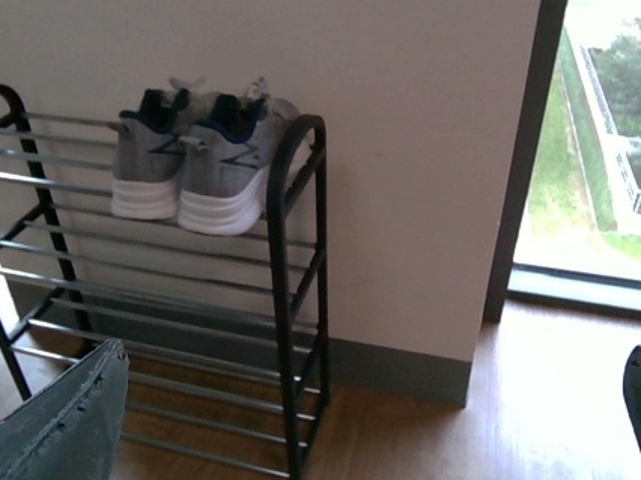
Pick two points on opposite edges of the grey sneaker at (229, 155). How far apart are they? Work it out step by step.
True span ≈ 8.8 cm
Opposite edges: (182, 138), (268, 170)
Apparent span = √((268 − 182)² + (170 − 138)²) = 92 px
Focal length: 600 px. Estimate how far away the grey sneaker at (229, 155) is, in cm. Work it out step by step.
Distance = focal length × true span ÷ apparent span = 600 × 8.8 ÷ 92 = 57.4 cm
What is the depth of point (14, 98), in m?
0.763
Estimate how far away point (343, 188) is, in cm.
72.0
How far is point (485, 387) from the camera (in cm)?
103.1
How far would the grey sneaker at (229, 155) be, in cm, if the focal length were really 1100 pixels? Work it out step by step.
Distance = focal length × true span ÷ apparent span = 1100 × 8.8 ÷ 92 = 105.2 cm
